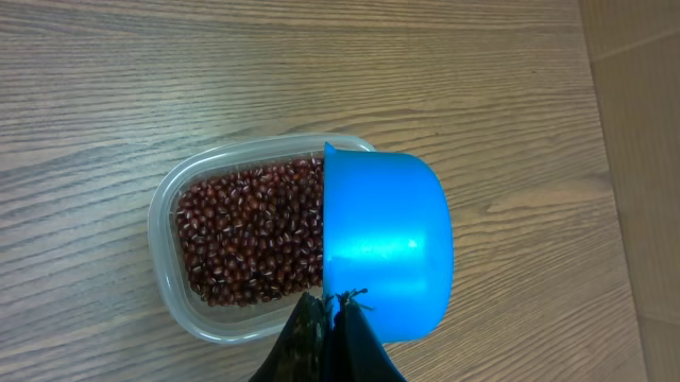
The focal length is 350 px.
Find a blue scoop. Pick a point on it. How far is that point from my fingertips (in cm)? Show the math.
Where the fingertips would meet: at (336, 315), depth ≈ 9.5 cm
Blue scoop: at (388, 229), depth ≈ 10.7 cm
Forward = object depth - fingertip depth = 10.7 - 9.5 = 1.2 cm
Right of the fingertips ≈ 1.6 cm
Down from the fingertips ≈ -2.2 cm
Straight-line distance = √(forward² + right² + down²) = √(1.2² + 1.6² + (-2.2)²) = 3.0 cm
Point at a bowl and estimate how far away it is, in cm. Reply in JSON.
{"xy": [232, 324], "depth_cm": 20.2}
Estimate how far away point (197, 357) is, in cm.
25.5
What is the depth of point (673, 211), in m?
0.443
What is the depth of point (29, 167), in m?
0.220
